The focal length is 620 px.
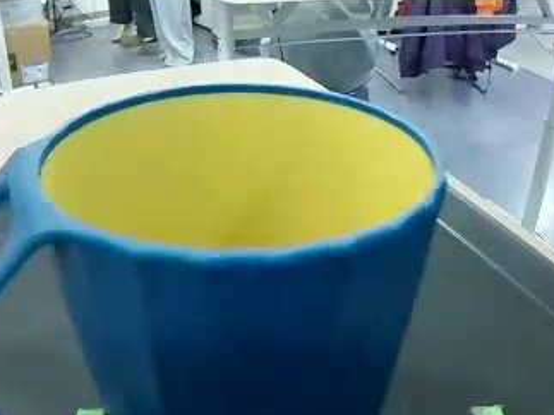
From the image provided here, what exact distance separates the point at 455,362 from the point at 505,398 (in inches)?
1.02

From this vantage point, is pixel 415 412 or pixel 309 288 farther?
pixel 415 412

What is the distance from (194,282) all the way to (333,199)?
0.162 feet

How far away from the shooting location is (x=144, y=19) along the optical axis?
3.452m

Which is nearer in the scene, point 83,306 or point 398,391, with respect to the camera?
point 83,306

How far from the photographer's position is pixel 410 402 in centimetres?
21.4

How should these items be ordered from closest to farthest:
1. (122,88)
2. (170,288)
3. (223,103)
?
(170,288)
(223,103)
(122,88)

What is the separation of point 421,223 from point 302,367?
0.099 feet

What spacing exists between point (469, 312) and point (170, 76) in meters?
0.373

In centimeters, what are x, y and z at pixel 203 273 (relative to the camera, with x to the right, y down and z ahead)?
(-1.0, 0.9, 8.2)

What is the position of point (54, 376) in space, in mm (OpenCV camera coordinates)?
(-87, 64, 224)

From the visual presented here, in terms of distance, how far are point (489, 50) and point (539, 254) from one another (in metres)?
3.089

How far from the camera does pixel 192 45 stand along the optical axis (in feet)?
10.345

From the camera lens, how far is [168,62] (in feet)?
10.778

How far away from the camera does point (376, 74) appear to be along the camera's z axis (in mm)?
3219

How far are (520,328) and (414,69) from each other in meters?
2.929

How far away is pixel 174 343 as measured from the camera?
9.3cm

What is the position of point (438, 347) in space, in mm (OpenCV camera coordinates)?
(65, 56, 239)

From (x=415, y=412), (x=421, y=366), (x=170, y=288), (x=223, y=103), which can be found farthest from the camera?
(x=421, y=366)

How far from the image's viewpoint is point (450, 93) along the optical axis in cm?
303.3

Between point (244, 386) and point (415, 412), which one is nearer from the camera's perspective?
point (244, 386)

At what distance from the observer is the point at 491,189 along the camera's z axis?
2.148 meters

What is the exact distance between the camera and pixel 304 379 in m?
0.100
